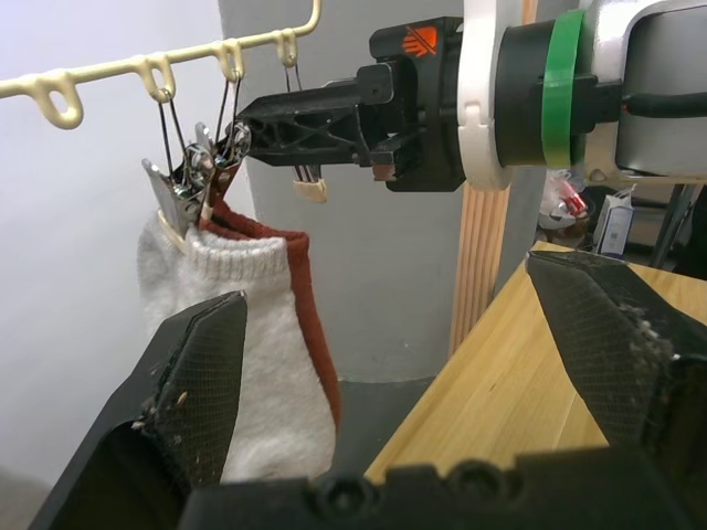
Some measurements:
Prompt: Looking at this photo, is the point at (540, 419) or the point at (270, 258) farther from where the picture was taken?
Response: the point at (540, 419)

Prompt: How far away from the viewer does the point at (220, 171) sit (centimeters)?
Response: about 17.2 cm

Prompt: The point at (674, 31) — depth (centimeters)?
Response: about 12.3 cm

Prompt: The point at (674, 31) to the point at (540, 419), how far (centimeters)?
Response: about 27.8 cm

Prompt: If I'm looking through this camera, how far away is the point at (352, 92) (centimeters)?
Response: about 16.2 cm

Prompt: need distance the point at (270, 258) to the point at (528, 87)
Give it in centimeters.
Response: about 11.0 cm

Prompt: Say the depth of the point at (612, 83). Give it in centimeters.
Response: about 13.3 cm

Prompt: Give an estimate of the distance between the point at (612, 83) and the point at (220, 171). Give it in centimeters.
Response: about 14.0 cm

